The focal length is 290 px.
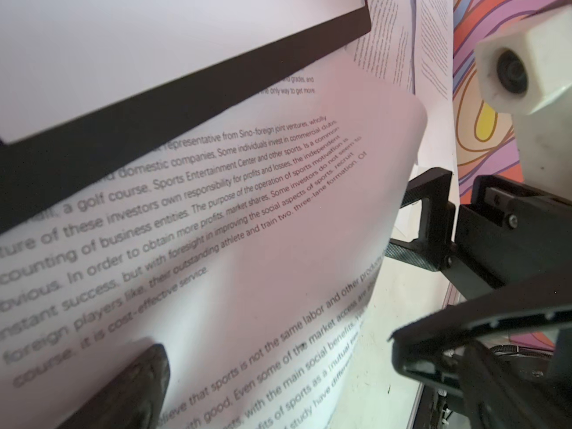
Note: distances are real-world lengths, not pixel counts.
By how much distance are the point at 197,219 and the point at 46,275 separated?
44 mm

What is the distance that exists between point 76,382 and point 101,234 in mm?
38

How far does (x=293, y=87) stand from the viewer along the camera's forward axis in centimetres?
14.6

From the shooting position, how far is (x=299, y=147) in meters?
0.153

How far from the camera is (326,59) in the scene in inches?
6.65

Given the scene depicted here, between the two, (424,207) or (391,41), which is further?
(391,41)

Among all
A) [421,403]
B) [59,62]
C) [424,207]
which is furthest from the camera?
[421,403]

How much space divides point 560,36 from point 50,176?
0.575 feet

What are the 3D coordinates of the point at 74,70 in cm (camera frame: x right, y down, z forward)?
(-5.5, -3.6, 8.1)

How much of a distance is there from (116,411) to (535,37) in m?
0.176

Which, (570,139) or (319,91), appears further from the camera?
(319,91)

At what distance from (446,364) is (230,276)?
88 millimetres

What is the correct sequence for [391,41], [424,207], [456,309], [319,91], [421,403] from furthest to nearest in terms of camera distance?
[421,403], [391,41], [424,207], [319,91], [456,309]

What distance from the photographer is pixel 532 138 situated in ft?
0.429

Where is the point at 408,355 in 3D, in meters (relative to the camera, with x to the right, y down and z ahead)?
(0.046, 0.049, 0.109)

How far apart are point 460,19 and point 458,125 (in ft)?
0.549

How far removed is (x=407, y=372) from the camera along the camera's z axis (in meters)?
0.110

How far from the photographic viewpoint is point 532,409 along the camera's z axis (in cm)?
6.4

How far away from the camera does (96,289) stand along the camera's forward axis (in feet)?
0.298

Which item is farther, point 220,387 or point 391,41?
point 391,41

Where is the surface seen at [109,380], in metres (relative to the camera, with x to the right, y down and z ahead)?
(-0.052, 0.046, 0.095)

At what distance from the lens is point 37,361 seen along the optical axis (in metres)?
0.082

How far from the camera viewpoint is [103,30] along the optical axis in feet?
0.276
